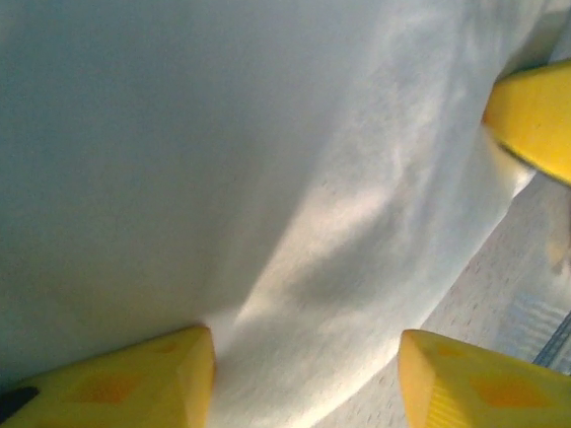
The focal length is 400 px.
The point at (x=138, y=87) and the point at (x=313, y=168): which is further from the camera? Answer in a sentence. Answer: The point at (x=313, y=168) is further away.
Which sits further from the lens, the point at (x=490, y=65) or the point at (x=250, y=218)? Answer in a sentence. Answer: The farther one is the point at (x=490, y=65).
With the point at (x=367, y=14) as zero, what's the depth of the point at (x=550, y=174)? Round it. Answer in a sentence. Answer: That's about 2 inches.
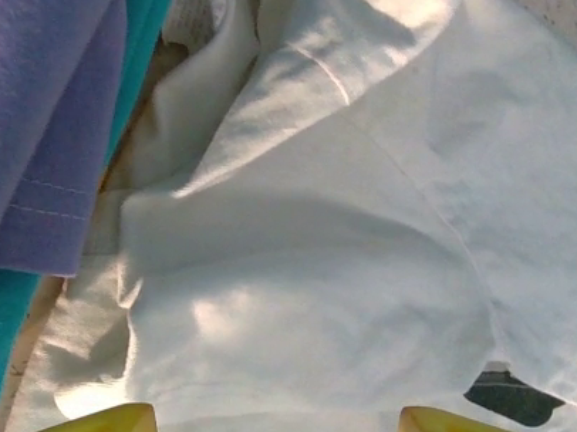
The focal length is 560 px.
The point at (x=520, y=255) and the point at (x=371, y=373): which is further from the camera? Answer in a sentence. Answer: The point at (x=520, y=255) is further away.
Which sits further from the lens, the point at (x=115, y=341) or the point at (x=310, y=131)? Answer in a sentence. Answer: The farther one is the point at (x=310, y=131).
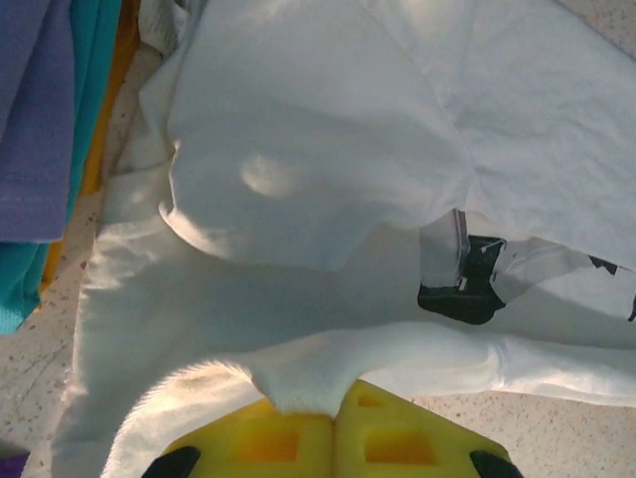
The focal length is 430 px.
The point at (x=418, y=67) and the point at (x=38, y=332): which is further from the camera? Answer in a sentence. Answer: The point at (x=418, y=67) is further away.
Which sits further from the lens, the point at (x=229, y=464) or the point at (x=209, y=43)? Answer in a sentence. Answer: The farther one is the point at (x=209, y=43).
